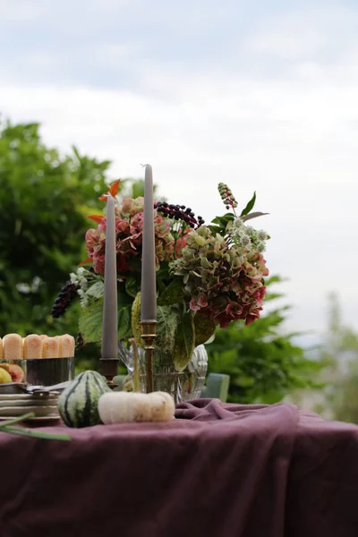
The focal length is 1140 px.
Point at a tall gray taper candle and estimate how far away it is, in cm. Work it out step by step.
Position in the image: (109, 287)
Edge pixels: (109, 359), (111, 196)
Size in pixels = √((111 - 109)² + (359 - 196)²) = 163 px
Actual size ≈ 24.8 cm
Depth = focal length × actual size / size in pixels = 1140 × 24.8 / 163 = 173.4 cm
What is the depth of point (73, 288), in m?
1.986
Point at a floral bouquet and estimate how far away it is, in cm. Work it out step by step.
Position in the image: (183, 274)
Edge pixels: (57, 297), (263, 258)
Size in pixels = √((263 - 57)² + (297 - 258)²) = 210 px
Actual size ≈ 34.1 cm
Depth = focal length × actual size / size in pixels = 1140 × 34.1 / 210 = 185.1 cm
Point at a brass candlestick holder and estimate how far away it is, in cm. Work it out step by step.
Position in the image: (149, 349)
Edge pixels: (149, 320), (149, 392)
Size in pixels = 392 - 320 = 72 px
Actual size ≈ 10.5 cm
Depth = focal length × actual size / size in pixels = 1140 × 10.5 / 72 = 166.2 cm
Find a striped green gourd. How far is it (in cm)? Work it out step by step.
Position in the image: (82, 400)
Edge pixels: (69, 426), (96, 371)
Size in pixels = √((96 - 69)² + (426 - 371)²) = 61 px
Actual size ≈ 8.3 cm
Depth = focal length × actual size / size in pixels = 1140 × 8.3 / 61 = 155.1 cm
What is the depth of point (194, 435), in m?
1.501
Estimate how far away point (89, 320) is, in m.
1.906
